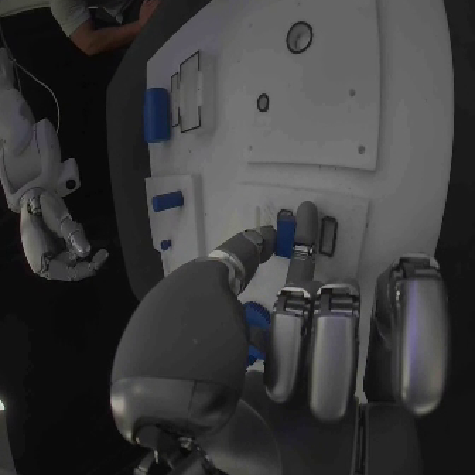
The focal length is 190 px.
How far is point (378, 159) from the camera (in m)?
0.107
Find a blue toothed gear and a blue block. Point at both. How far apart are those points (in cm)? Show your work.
Blue toothed gear: at (255, 314), depth ~ 20.9 cm
Blue block: at (156, 99), depth ~ 20.1 cm
Gap in the image plane ~ 25.6 cm
Depth gap = 20.9 - 20.1 = 0.8 cm
Distance = sqrt(gap in the image plane**2 + depth gap**2) = sqrt(25.6**2 + 0.8**2) = 25.6 cm
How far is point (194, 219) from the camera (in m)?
0.231
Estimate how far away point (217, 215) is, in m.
0.221
